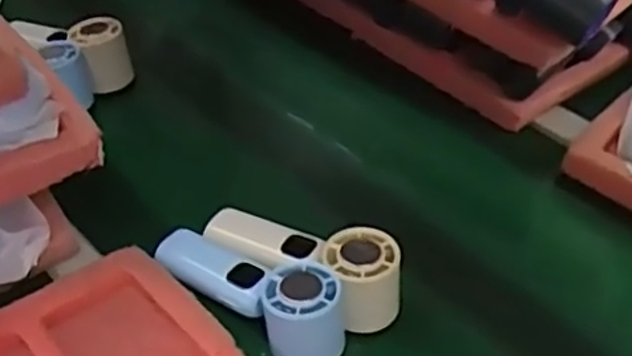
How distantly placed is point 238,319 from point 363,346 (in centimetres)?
9.6

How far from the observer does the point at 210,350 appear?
506mm

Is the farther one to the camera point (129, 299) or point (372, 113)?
point (372, 113)

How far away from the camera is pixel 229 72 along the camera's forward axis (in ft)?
3.128

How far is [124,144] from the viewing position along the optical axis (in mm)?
882

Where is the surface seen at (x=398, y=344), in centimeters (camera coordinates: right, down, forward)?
(6.0, 12.2, 56.1)

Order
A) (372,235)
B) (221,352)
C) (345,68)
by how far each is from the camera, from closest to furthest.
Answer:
(221,352), (372,235), (345,68)

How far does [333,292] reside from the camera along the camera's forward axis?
51.2 cm

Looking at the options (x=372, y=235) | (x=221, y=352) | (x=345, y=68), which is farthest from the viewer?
(x=345, y=68)

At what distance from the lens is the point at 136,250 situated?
0.570 meters

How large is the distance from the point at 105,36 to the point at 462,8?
0.338m

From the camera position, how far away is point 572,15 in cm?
67.3

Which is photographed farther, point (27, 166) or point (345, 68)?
point (345, 68)

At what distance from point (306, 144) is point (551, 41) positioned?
13.92 inches

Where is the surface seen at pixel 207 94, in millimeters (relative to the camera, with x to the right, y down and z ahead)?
(-134, -102, 947)

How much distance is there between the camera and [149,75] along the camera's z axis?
90.8 centimetres

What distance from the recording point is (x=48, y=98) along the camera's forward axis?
537mm

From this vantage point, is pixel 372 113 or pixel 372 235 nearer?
pixel 372 235

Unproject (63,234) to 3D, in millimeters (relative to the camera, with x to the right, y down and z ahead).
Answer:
(-195, 43, 572)

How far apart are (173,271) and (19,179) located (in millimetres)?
130

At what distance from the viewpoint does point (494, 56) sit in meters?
0.742

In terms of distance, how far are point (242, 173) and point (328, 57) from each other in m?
0.182
